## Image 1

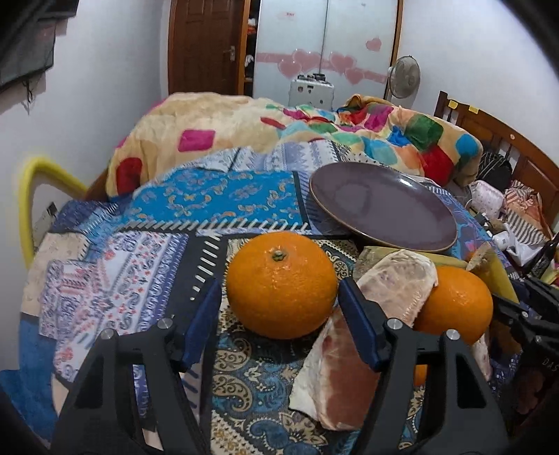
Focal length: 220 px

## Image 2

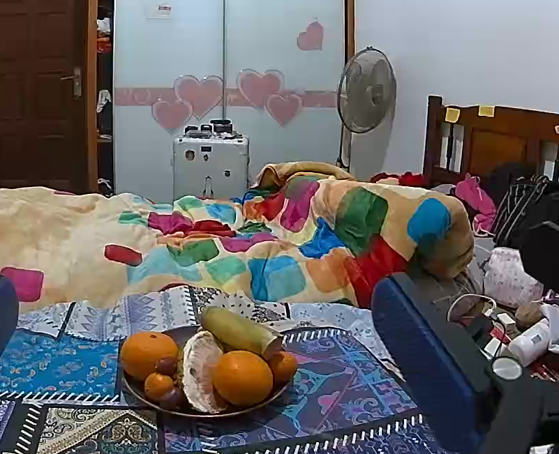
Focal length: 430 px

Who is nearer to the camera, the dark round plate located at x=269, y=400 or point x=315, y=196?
the dark round plate located at x=269, y=400

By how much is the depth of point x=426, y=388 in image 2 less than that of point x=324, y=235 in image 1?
0.108m

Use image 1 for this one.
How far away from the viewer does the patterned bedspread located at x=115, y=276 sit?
0.141m

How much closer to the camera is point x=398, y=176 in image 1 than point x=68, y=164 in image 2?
2.313m

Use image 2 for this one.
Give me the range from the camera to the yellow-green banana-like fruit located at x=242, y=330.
0.470m

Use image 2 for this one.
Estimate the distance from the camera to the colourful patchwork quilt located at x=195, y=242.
1.030m

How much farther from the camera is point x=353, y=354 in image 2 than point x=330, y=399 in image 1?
0.469m

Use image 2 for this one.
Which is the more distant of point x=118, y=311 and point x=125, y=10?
point x=125, y=10

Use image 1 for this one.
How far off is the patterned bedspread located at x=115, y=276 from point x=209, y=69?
2.653m

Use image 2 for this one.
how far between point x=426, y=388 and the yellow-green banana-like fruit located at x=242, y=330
0.390m

